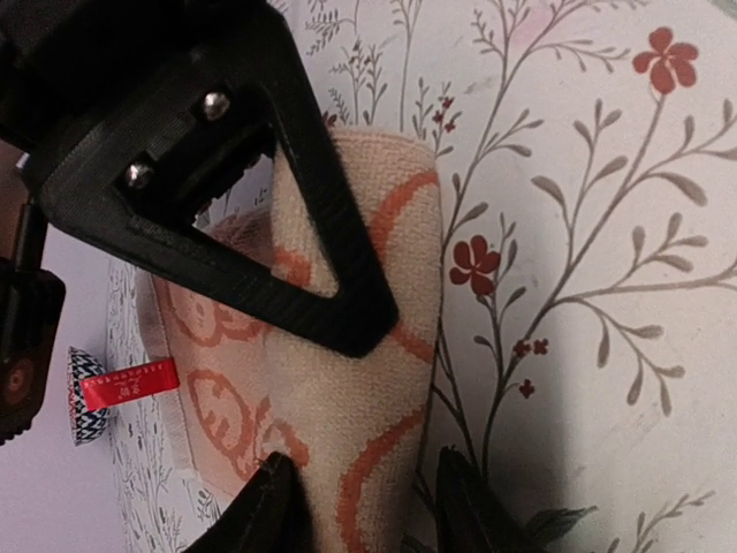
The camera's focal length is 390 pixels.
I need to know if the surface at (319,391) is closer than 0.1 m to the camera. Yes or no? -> yes
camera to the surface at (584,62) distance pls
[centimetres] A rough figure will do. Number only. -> 8
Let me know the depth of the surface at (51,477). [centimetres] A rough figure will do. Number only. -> 34
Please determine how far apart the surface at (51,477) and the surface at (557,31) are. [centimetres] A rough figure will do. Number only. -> 62
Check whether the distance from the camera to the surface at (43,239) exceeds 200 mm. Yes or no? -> no
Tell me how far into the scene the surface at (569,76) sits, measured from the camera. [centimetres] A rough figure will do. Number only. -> 8
